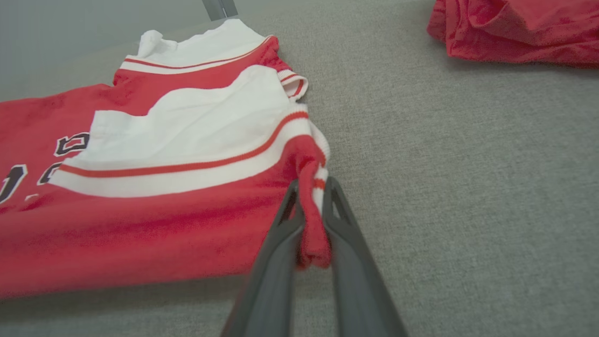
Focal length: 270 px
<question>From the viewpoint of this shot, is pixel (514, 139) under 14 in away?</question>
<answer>yes</answer>
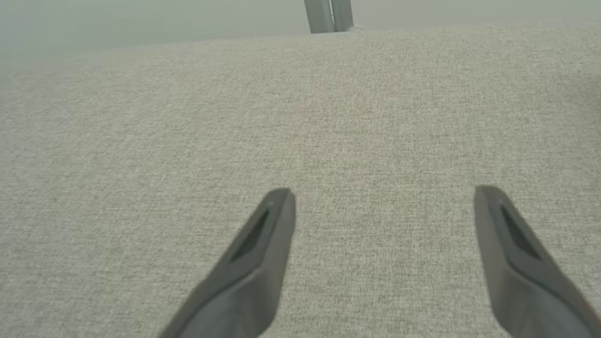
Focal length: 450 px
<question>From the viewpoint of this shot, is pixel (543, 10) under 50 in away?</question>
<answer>yes</answer>
